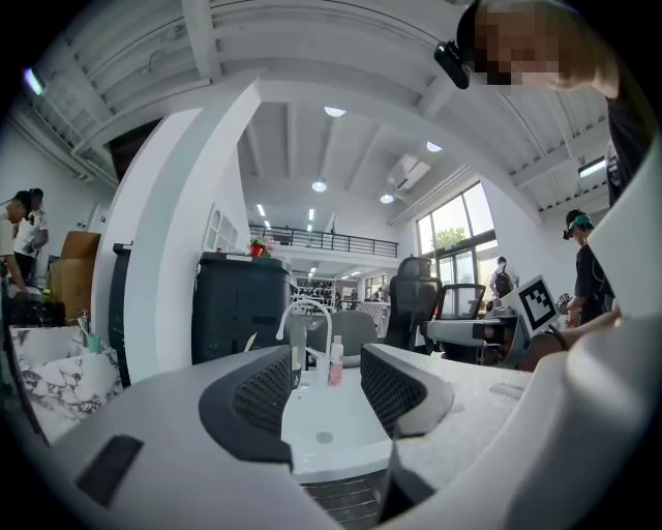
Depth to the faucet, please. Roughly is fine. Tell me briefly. About 60 centimetres.
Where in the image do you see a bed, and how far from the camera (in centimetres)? I don't see any bed in this image.
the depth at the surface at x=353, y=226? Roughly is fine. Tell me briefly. 675 centimetres, roughly.
